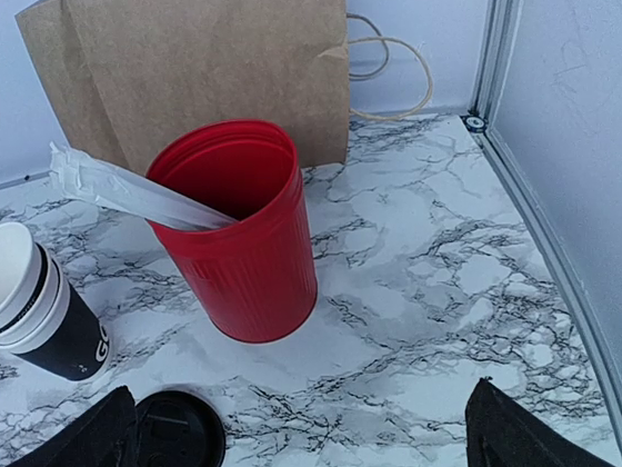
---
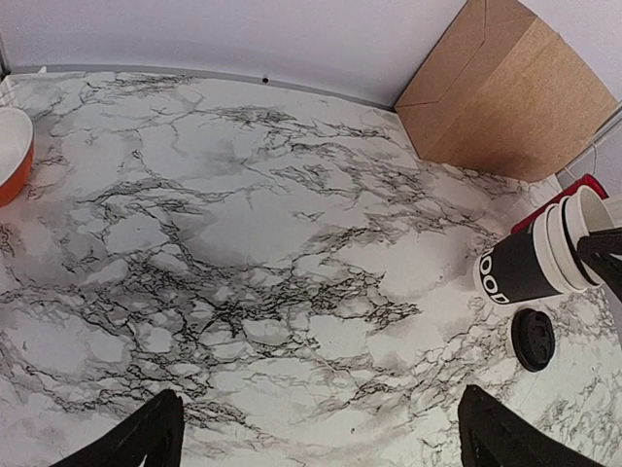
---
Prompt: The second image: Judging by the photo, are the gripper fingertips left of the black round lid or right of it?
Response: left

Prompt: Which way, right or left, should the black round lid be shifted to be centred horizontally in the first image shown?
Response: right

